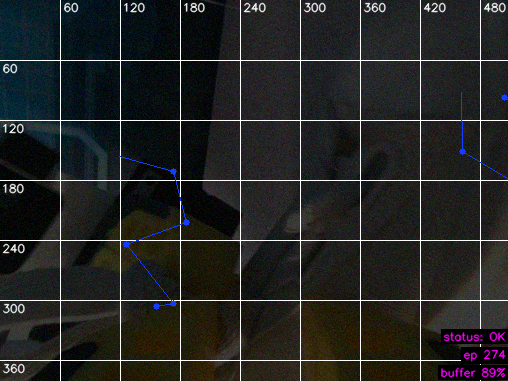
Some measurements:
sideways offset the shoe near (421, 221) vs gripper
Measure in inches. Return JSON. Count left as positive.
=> {"left_in": -1.6}
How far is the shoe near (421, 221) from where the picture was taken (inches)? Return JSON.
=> {"result_in": 3.0}
